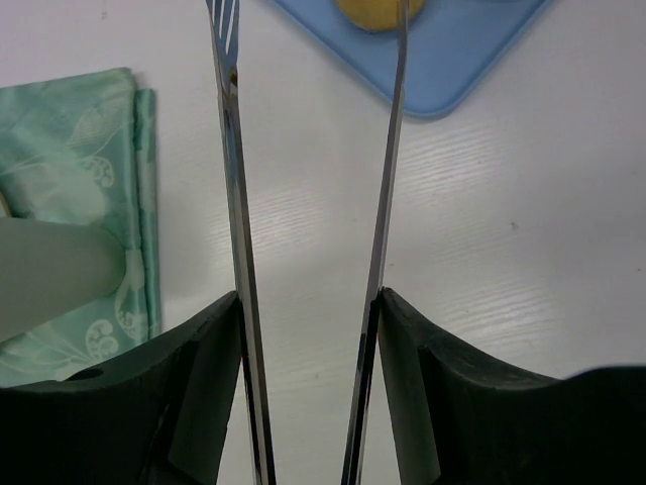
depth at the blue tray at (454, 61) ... 11 inches
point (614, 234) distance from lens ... 11 inches
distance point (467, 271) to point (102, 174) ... 12 inches
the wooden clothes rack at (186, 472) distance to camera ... not in the image
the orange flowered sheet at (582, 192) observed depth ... no orange flowered sheet visible
